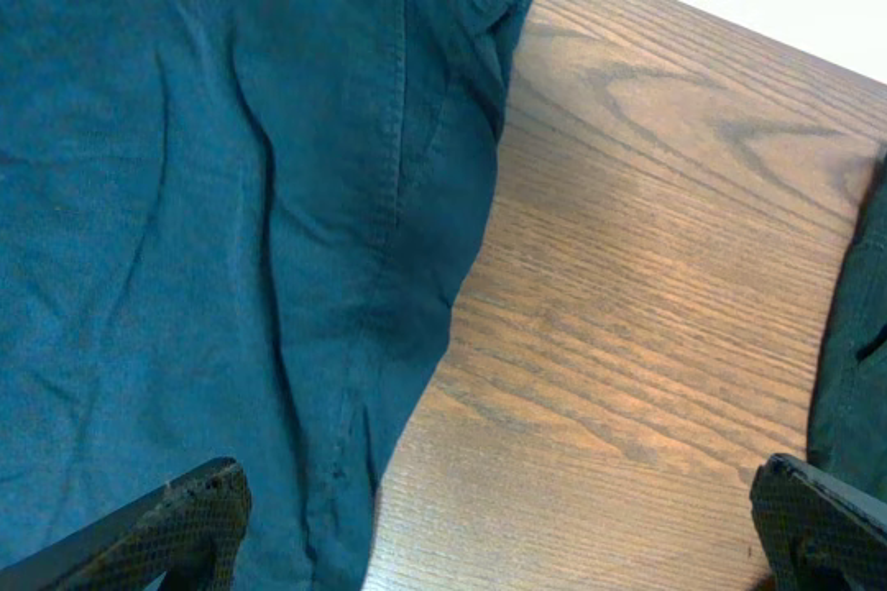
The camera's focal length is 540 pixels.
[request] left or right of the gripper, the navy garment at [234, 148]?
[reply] Left
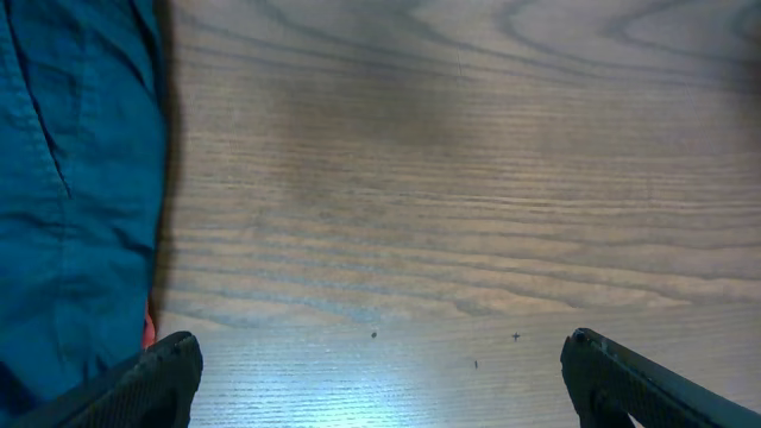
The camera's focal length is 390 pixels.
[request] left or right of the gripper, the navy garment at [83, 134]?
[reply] Left
